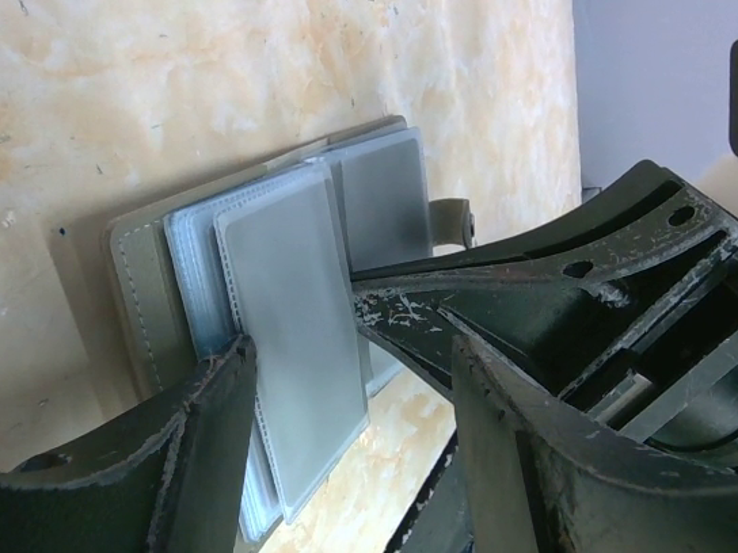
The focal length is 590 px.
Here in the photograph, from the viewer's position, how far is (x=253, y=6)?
0.558 ft

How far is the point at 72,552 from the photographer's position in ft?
0.173

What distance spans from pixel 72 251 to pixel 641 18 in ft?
1.905

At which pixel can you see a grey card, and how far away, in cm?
[292,316], 17.0 cm

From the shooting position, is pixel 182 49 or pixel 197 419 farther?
pixel 182 49

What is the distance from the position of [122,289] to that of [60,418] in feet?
0.102

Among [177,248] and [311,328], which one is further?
[311,328]

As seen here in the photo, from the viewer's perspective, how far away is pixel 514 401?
0.326 ft

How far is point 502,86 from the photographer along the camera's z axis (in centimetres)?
36.5

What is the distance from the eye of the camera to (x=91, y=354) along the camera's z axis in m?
0.131

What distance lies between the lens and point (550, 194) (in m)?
0.474

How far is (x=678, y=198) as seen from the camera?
0.595 feet

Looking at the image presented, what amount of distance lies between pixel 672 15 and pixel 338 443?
21.13 inches

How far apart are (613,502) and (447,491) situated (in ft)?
0.895

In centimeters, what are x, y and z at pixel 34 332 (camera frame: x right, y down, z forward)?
(-7.0, 1.2, 12.0)

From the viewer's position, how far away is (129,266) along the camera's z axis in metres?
0.127

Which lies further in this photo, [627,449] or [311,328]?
[311,328]

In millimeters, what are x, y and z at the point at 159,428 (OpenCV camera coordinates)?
(-31, 22, 85)
